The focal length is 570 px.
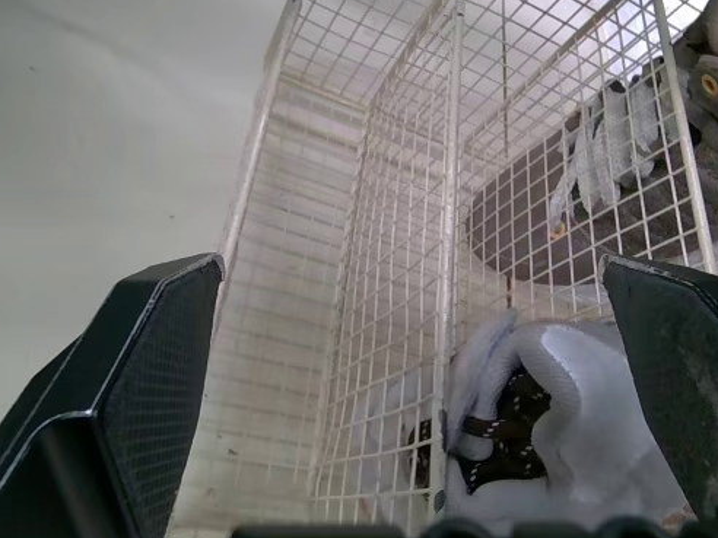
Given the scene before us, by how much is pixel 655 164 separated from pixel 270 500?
7.91 inches

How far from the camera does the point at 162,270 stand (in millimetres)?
85

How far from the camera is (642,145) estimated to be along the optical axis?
0.672 feet

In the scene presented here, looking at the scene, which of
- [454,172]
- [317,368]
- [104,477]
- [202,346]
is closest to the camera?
[104,477]

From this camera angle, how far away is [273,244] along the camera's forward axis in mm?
288

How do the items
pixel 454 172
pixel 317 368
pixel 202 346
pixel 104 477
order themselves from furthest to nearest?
pixel 317 368 → pixel 454 172 → pixel 202 346 → pixel 104 477

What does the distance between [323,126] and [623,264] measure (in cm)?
25.4

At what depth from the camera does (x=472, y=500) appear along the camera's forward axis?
0.146m

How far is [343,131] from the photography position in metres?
0.331

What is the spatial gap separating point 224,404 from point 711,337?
0.213 metres

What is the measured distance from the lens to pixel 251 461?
243 millimetres

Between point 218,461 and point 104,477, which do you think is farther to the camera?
point 218,461

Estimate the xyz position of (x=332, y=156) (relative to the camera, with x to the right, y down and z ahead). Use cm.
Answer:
(-1.5, -6.4, 32.2)

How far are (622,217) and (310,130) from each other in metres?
0.180

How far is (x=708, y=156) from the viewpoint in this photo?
6.97 inches

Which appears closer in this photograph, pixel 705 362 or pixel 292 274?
pixel 705 362

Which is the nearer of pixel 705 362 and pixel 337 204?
pixel 705 362

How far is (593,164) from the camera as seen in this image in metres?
0.227

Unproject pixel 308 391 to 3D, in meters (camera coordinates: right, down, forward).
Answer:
(-0.023, 0.057, 0.268)

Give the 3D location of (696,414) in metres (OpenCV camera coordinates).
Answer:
(0.044, 0.019, 0.073)

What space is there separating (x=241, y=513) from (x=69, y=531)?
0.609 feet

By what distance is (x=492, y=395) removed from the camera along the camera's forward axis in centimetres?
14.8
